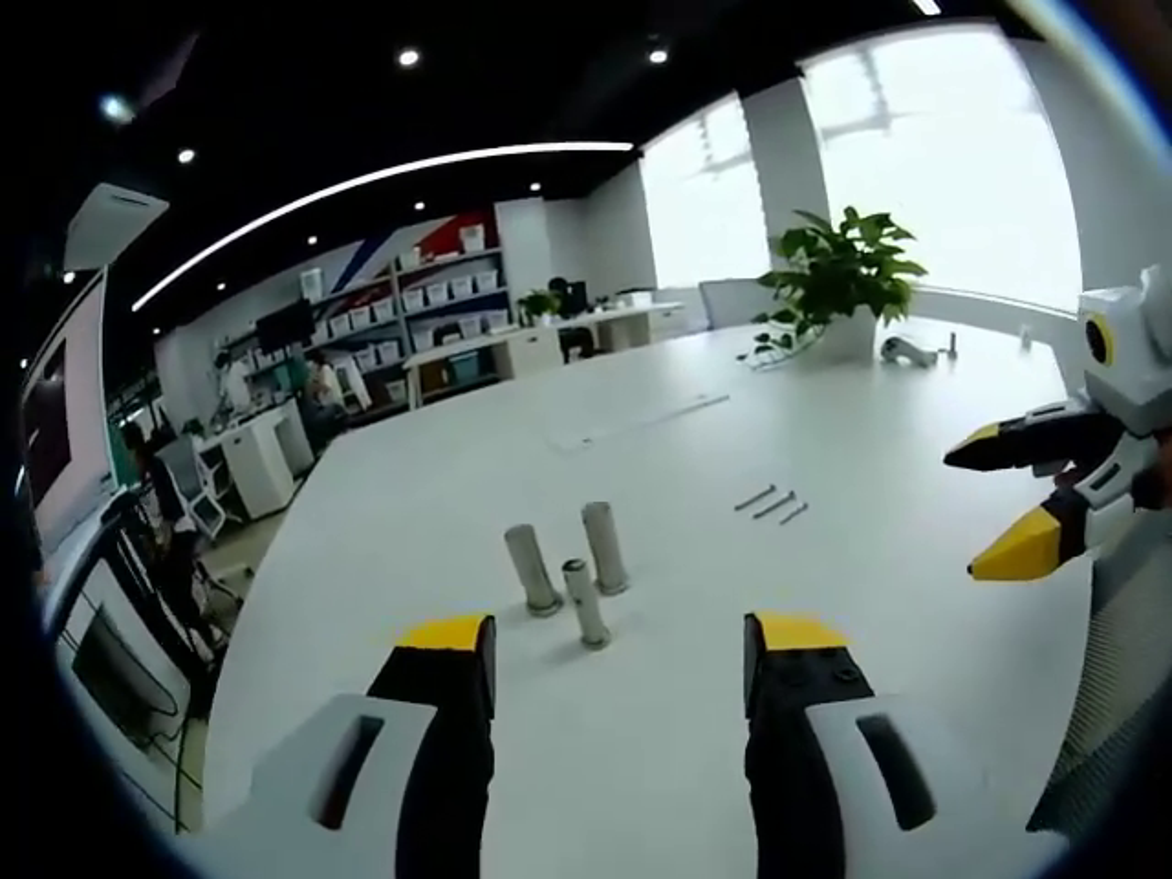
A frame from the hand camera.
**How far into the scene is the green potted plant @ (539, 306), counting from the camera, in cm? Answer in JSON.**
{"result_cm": 318.4}

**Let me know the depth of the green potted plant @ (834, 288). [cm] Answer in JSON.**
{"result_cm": 68.4}

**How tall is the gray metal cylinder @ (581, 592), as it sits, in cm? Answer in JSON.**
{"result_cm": 5.9}

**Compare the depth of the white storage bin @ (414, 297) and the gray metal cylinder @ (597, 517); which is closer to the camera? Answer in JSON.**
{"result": "gray metal cylinder"}

